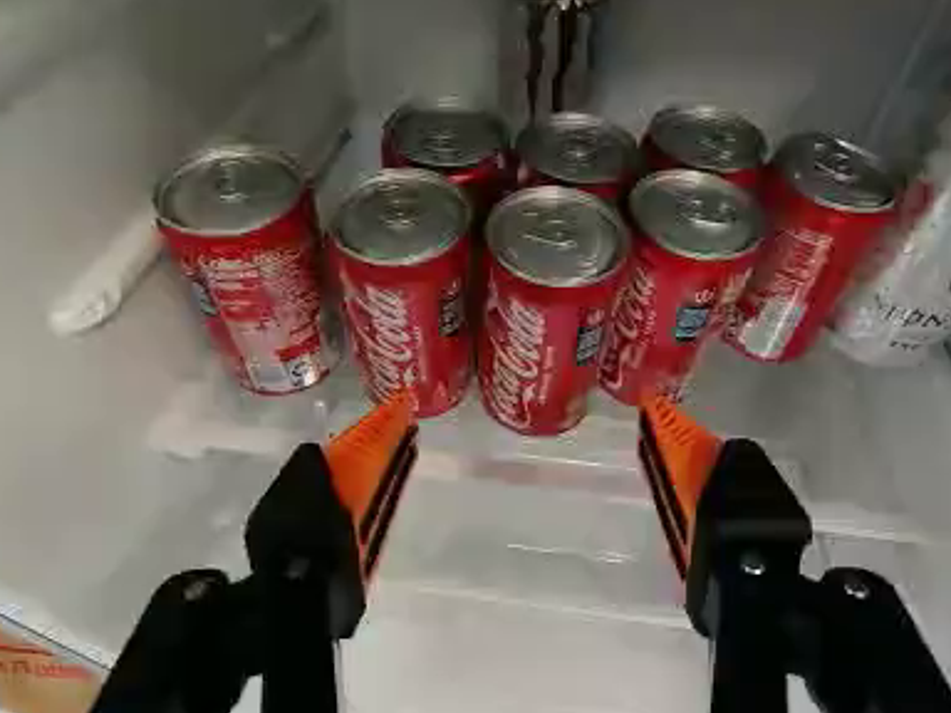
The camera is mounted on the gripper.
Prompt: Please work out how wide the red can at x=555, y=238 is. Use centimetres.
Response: 4.4

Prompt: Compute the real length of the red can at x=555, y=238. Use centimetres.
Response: 10.8

